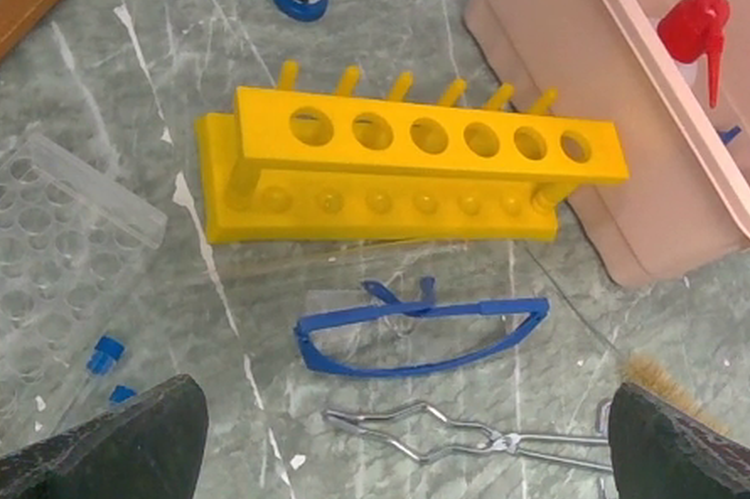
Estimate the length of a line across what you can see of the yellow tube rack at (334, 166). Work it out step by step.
Real size: about 24.6 cm
Edge pixels: (199, 152), (621, 149)
Size in pixels = sqrt((621 - 199)^2 + (152 - 149)^2) = 422 px
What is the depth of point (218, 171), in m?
0.408
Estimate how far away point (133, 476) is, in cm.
11.3
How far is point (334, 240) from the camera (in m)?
0.442
